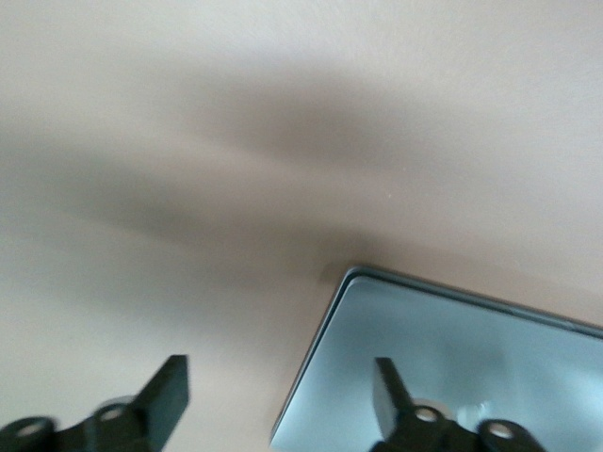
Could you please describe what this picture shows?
Two black gripper fingers are seen over a pale, shadowed surface, with a shiny blue-grey object that has a dark rim and a rounded corner at the lower right.
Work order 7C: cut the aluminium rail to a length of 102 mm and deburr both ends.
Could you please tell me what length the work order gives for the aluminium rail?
The rail should be cut to 102 mm.
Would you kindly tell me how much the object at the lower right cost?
Sorry, I can't tell its price.
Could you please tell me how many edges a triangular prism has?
Nine edges.
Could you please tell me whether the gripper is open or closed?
The gripper is open.
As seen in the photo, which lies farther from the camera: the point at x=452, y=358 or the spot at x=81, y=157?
point at x=452, y=358
